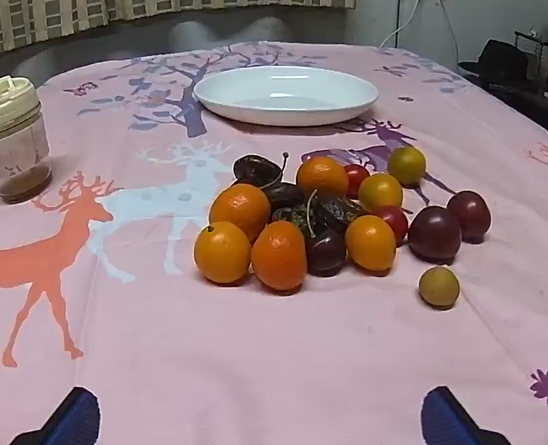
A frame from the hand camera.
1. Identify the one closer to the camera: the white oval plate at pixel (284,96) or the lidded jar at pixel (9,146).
The lidded jar.
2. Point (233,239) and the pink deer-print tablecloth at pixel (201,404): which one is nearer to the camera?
The pink deer-print tablecloth at pixel (201,404).
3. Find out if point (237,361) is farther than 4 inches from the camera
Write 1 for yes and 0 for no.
1
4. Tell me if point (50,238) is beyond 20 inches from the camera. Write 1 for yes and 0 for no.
0
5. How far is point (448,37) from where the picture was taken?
53.6 inches.
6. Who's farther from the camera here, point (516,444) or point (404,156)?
Point (404,156).
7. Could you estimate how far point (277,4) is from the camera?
46.5 inches.
